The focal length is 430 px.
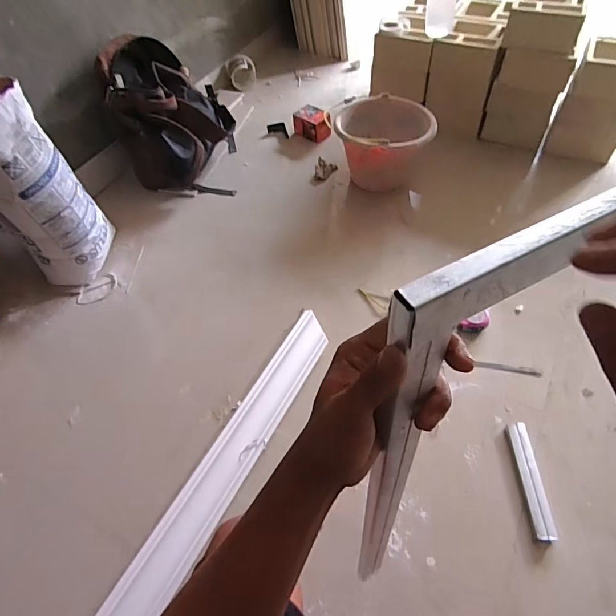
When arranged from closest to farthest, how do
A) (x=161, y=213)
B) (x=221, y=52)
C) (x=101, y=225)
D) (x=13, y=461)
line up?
(x=13, y=461) → (x=101, y=225) → (x=161, y=213) → (x=221, y=52)

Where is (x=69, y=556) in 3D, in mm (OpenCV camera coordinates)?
(-472, 492, 840)

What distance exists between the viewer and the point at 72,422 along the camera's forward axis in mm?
987

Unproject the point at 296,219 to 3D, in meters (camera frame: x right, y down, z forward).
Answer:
(-0.036, -0.284, 1.373)

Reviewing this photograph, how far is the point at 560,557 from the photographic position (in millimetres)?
738

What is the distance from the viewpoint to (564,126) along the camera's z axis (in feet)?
4.781

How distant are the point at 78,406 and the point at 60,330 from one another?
0.246m

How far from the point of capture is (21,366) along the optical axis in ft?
3.520

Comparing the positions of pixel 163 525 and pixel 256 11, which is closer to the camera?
pixel 163 525

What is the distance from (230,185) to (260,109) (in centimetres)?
58.3

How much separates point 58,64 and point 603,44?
1.724 metres

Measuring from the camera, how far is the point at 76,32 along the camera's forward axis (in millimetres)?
1330

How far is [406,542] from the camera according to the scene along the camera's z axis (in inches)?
30.37

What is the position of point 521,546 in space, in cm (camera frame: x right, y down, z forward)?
(38.0, 42.5, 75.9)

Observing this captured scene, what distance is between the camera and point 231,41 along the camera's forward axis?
1.978 m

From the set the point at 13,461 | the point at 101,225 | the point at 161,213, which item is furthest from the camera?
the point at 161,213

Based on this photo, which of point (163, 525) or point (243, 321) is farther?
point (243, 321)

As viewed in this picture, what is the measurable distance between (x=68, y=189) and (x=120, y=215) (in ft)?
1.182

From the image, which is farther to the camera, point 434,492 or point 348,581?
point 434,492

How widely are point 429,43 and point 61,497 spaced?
1.717 metres

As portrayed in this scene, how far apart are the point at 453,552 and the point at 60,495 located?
796mm

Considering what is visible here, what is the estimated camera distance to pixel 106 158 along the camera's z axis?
59.65 inches

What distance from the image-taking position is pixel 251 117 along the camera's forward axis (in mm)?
1852
